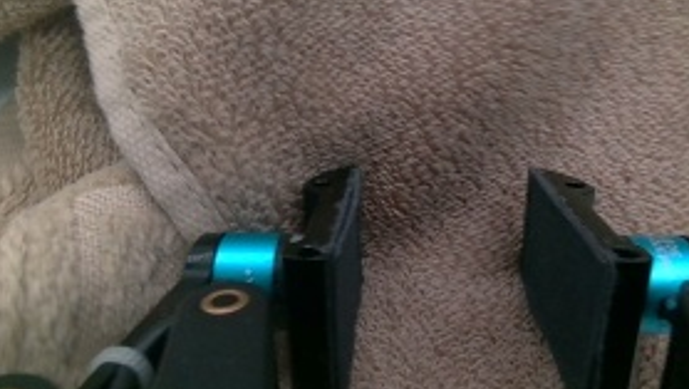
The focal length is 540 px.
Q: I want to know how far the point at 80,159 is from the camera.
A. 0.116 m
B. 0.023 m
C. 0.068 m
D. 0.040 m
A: A. 0.116 m
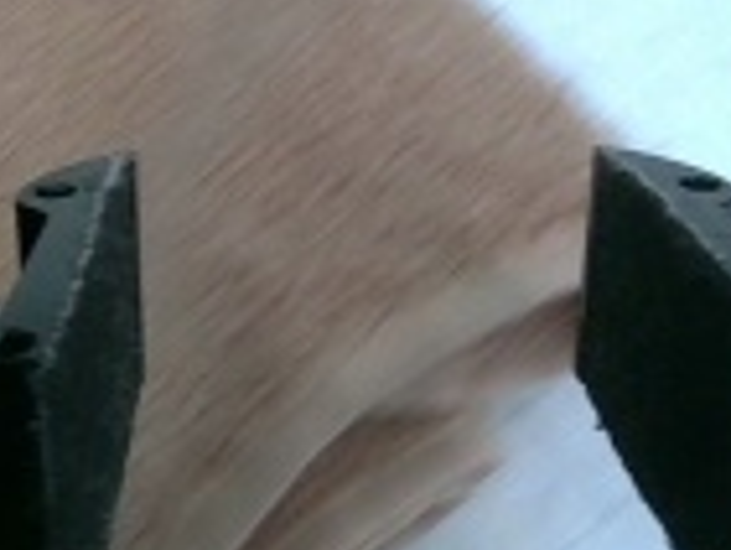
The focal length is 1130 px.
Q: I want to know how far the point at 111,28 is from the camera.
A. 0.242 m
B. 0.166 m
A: B. 0.166 m
